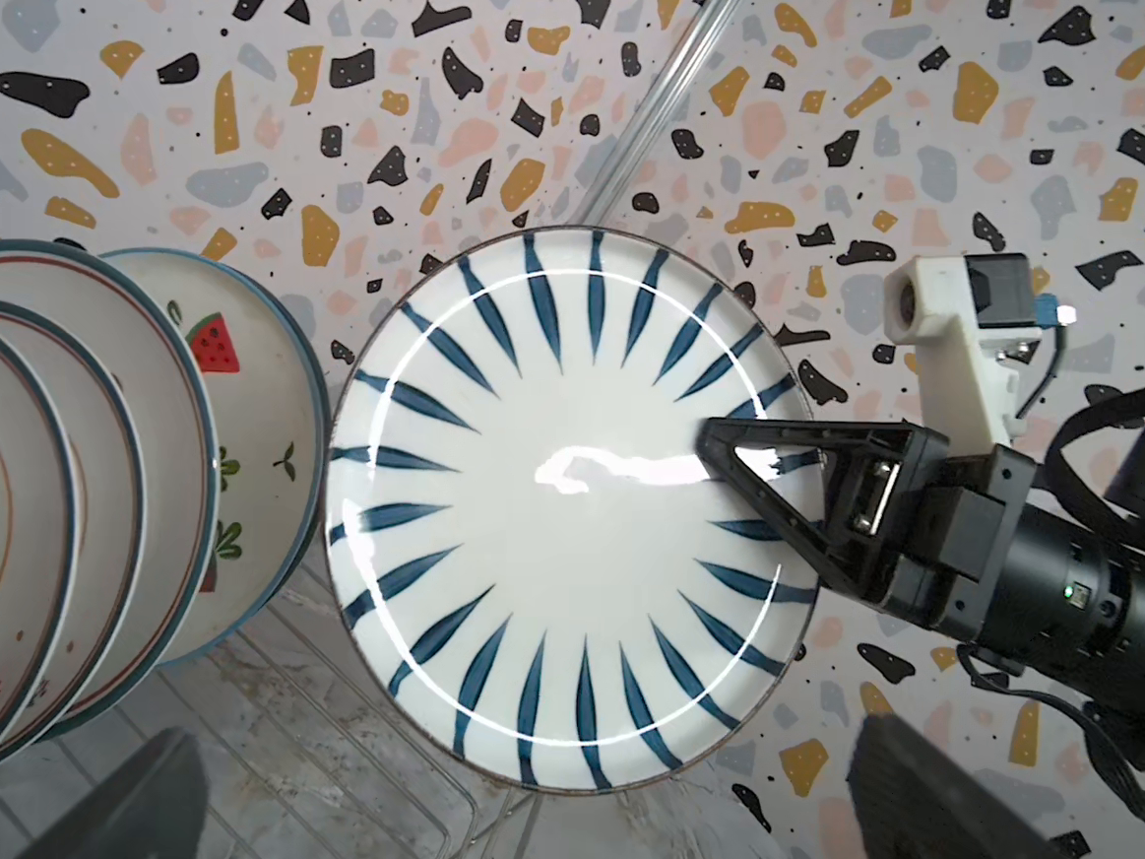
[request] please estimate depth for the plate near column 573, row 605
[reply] The depth is 26 centimetres.
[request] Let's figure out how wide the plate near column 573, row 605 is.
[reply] 17 centimetres
